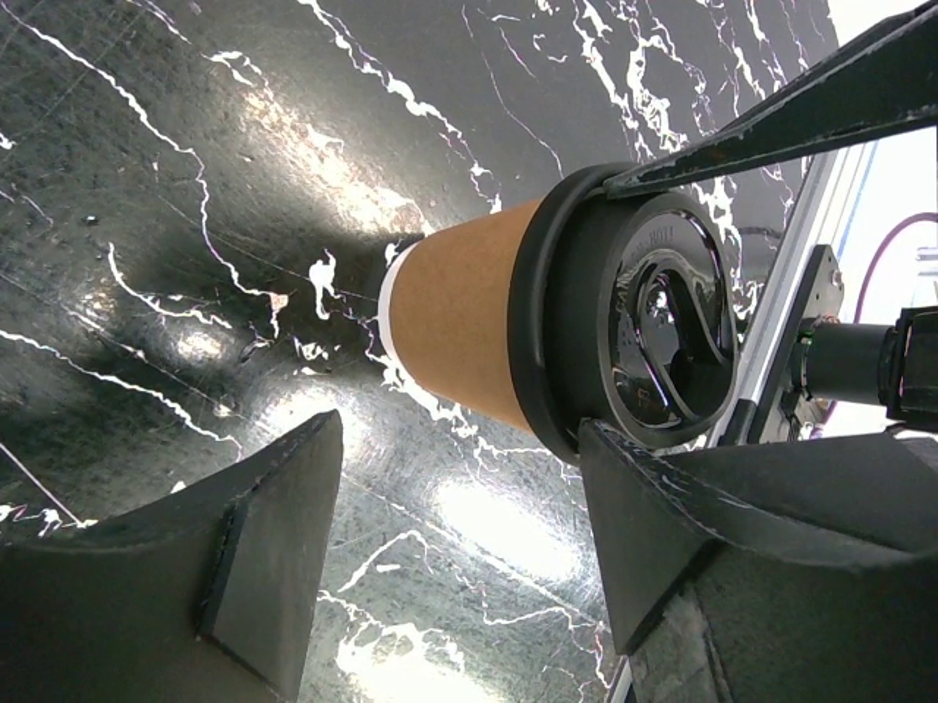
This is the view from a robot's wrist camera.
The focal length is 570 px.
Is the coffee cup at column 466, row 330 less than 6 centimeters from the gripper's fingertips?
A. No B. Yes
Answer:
B.
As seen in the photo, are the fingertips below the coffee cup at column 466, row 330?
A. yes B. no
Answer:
A.
